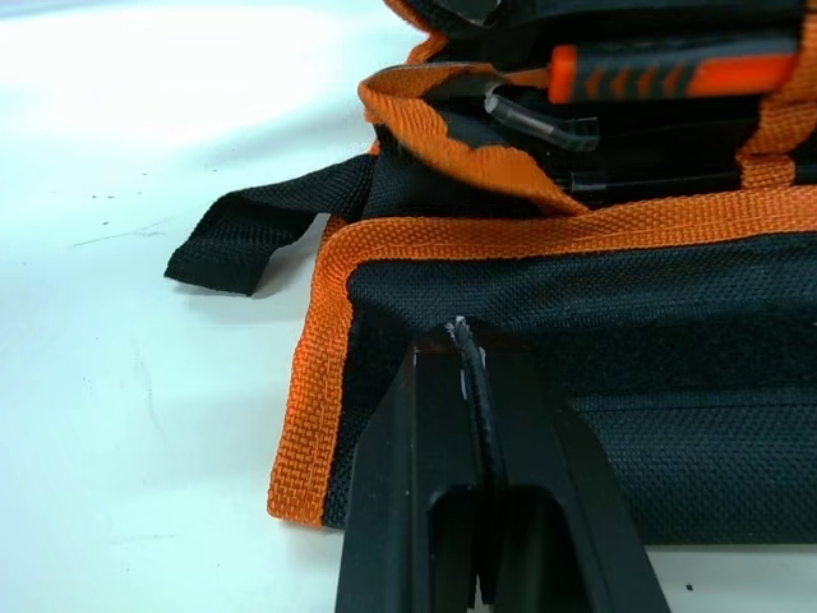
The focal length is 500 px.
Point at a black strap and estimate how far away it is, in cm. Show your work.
Position in the image: (244, 239)
Edge pixels: (187, 284), (342, 162)
Apparent size = √((342 - 187)² + (284 - 162)²) = 197 px
True size ≈ 4.8 cm
Distance from the camera = focal length · true size / apparent size = 500 · 4.8 / 197 = 12.2 cm
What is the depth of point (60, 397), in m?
0.110
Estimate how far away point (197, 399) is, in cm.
10.7
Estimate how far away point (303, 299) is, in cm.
12.1
